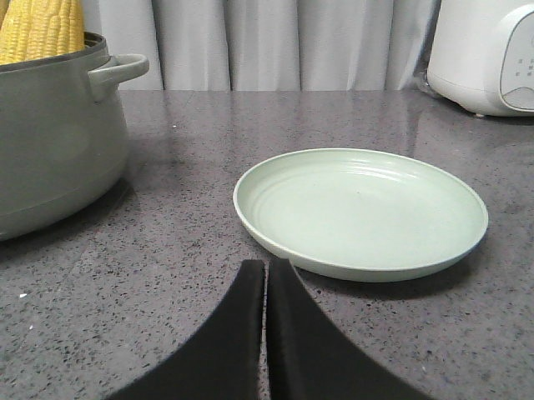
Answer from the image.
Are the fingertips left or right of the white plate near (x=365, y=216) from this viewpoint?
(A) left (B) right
A
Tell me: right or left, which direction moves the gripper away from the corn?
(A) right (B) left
A
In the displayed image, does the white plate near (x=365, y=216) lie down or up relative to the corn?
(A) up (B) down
B
